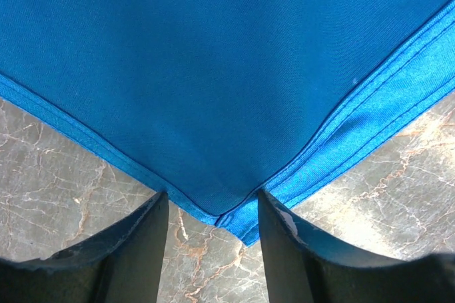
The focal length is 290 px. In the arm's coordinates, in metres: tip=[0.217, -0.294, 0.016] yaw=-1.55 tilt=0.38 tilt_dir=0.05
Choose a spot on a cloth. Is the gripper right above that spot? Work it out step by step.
Cloth: pixel (233, 98)
Where the gripper would land: (212, 192)
Offset right in the picture: about 0.010 m
Offset up in the picture: about 0.051 m
Picture right, in the arm's axes = (cos(yaw), sin(yaw)) = (cos(-1.55), sin(-1.55)) = (0.021, -1.000)
Picture up, in the arm's axes = (-sin(yaw), cos(yaw)) = (1.000, 0.021)
Move = offset right * picture right + offset up * picture up = 0.010 * (0.021, -1.000) + 0.051 * (1.000, 0.021) = (0.051, -0.009) m
Target = tip + move = (0.217, -0.294) + (0.051, -0.009) = (0.268, -0.303) m
Distance to move = sqrt(0.051^2 + (-0.009)^2) = 0.052 m
Lined up (within 0.02 m)? 0.052 >= 0.02, so no
